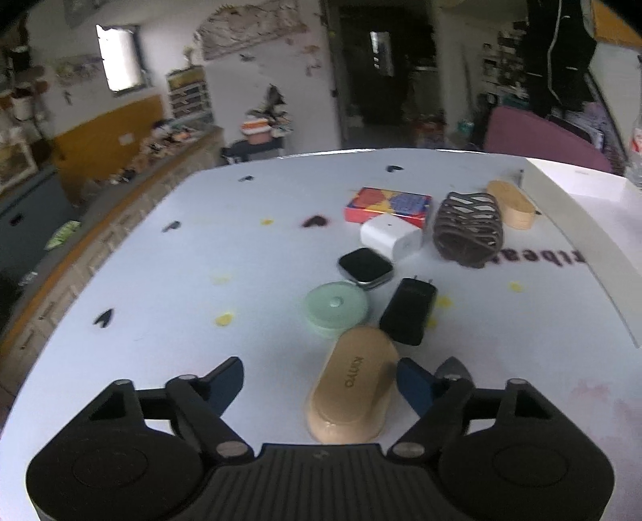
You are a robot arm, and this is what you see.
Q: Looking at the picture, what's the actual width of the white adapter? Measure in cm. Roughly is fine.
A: Around 6 centimeters.
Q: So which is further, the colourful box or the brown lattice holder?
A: The colourful box.
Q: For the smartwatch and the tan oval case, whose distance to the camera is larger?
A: The smartwatch.
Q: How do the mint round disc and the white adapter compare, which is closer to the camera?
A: The mint round disc.
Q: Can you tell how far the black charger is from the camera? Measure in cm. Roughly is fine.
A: Around 20 centimeters.
